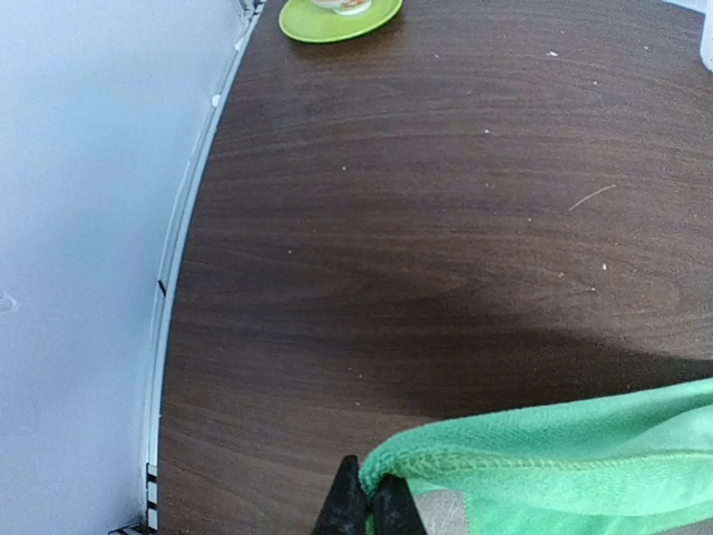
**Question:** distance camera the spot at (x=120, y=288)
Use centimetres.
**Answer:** 29.4cm

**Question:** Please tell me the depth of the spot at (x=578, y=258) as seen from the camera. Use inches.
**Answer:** 10.2in

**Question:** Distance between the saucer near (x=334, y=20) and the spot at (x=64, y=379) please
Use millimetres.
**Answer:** 452mm

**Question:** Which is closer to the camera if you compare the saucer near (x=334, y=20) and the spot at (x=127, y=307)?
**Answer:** the spot at (x=127, y=307)

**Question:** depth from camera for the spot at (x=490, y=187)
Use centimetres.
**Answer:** 28.7cm

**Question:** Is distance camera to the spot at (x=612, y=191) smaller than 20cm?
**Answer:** no

